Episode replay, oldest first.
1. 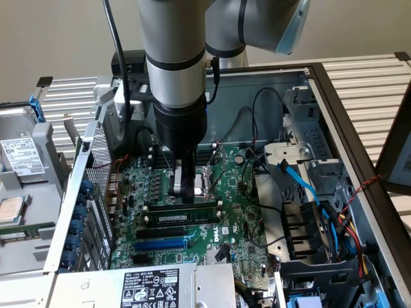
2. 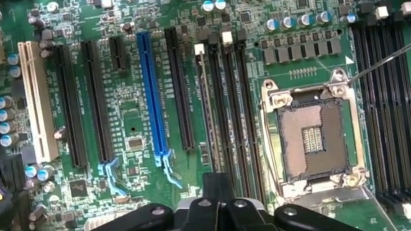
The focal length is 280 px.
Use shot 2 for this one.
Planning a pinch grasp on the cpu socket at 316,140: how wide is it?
79 millimeters
